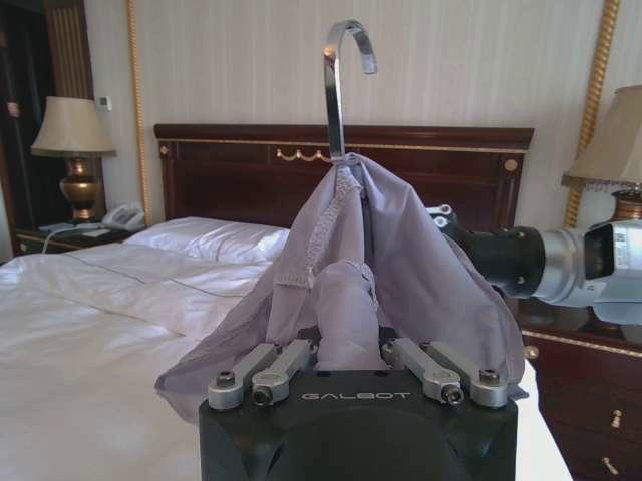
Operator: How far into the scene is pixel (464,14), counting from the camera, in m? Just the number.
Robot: 1.602
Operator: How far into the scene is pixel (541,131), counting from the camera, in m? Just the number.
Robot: 1.584
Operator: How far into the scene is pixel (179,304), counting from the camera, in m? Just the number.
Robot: 1.144
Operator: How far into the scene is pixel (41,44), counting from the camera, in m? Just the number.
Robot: 3.059
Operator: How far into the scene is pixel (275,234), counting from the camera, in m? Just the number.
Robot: 1.913
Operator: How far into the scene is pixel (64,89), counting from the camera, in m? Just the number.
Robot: 2.573
